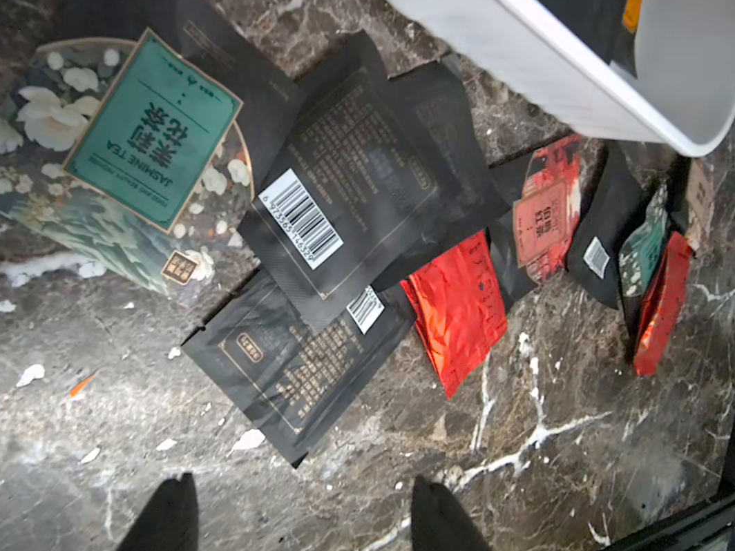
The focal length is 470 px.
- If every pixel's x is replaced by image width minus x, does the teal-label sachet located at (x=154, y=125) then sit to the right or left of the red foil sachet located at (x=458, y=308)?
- Right.
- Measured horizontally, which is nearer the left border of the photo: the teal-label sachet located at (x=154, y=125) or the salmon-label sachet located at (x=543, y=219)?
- The teal-label sachet.
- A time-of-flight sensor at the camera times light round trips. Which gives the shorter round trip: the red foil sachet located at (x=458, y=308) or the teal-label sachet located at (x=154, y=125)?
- The teal-label sachet.
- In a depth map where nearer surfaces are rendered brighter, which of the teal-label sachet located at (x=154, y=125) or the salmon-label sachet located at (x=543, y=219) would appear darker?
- The salmon-label sachet.
